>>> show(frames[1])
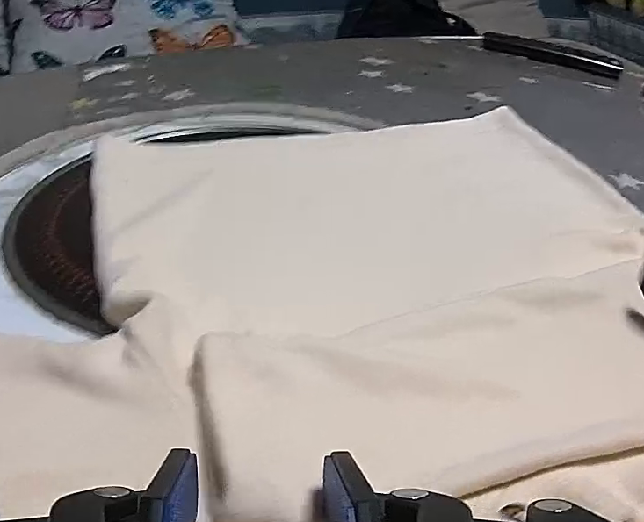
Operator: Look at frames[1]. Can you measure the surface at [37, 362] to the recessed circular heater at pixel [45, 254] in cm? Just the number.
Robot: 9.9
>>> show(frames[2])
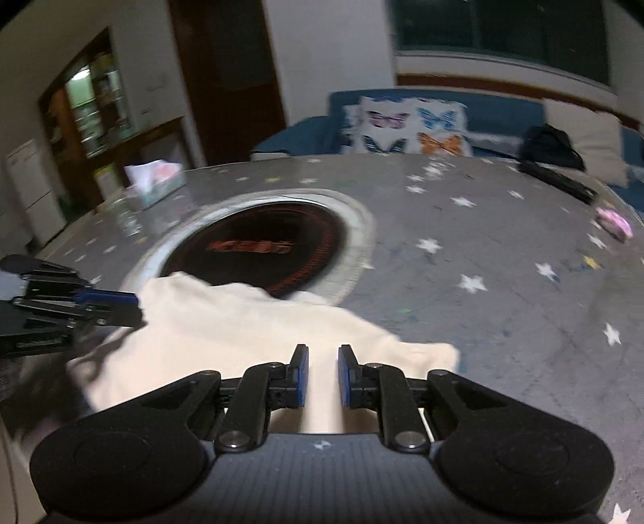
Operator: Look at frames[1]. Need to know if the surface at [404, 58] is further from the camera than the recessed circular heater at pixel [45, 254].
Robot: yes
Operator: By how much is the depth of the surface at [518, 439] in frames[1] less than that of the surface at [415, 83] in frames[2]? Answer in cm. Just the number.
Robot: 146.4
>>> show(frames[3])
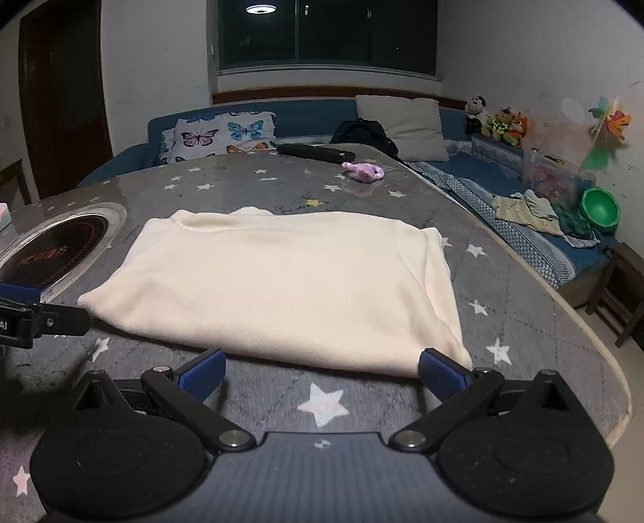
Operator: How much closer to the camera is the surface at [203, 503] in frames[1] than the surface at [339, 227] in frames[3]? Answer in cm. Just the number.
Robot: 9.2
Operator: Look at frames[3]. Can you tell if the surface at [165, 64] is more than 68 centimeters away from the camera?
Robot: yes
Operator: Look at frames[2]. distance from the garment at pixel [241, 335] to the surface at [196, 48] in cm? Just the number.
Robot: 267.6
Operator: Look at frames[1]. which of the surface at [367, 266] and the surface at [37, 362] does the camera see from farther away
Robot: surface at [367, 266]
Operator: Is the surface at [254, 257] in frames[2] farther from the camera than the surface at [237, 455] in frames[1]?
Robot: yes
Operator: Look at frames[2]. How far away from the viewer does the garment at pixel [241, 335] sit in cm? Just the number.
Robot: 18.9
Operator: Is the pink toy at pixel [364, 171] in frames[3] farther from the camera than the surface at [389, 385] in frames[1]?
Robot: yes
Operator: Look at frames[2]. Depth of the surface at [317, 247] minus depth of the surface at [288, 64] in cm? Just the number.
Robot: -133.7
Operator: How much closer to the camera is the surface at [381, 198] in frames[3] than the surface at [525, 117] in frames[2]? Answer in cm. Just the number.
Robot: 88.9
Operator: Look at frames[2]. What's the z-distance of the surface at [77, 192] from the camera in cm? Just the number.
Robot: 303.5
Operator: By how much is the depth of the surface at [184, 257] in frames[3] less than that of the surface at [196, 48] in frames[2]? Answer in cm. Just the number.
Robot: 153.6
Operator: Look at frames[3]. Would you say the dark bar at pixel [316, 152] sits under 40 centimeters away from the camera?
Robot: no
